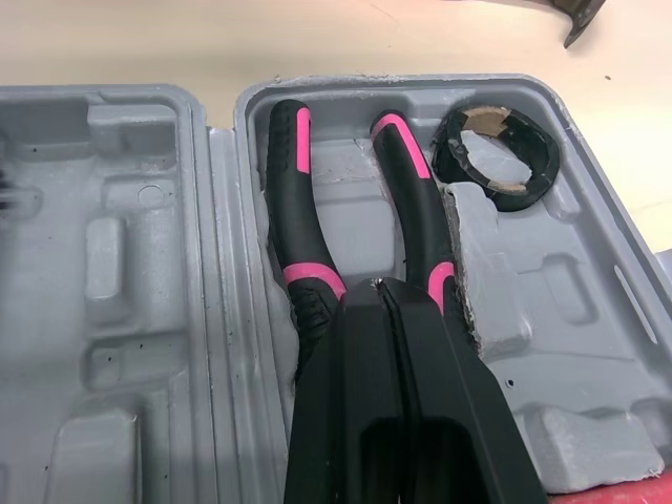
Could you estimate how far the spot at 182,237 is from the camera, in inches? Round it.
4 inches
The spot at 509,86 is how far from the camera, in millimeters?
158 millimeters
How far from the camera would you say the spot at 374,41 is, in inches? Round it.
8 inches
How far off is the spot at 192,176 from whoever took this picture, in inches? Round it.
5 inches
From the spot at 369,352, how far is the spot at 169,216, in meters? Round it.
0.09 meters
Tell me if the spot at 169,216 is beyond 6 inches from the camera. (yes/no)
No
